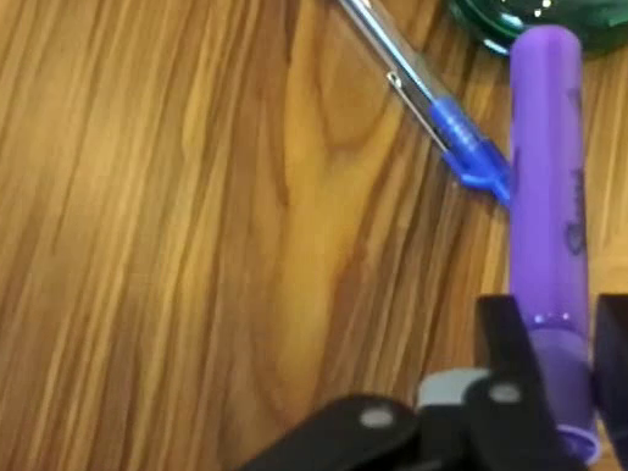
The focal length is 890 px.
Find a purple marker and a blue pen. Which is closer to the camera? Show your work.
Purple marker: pixel (546, 50), depth ≈ 19.8 cm
Blue pen: pixel (471, 154), depth ≈ 24.9 cm
Depths: 19.8 < 24.9
Closer to the camera: purple marker
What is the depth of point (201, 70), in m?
0.25
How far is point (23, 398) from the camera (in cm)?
21.6
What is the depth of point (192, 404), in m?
0.22
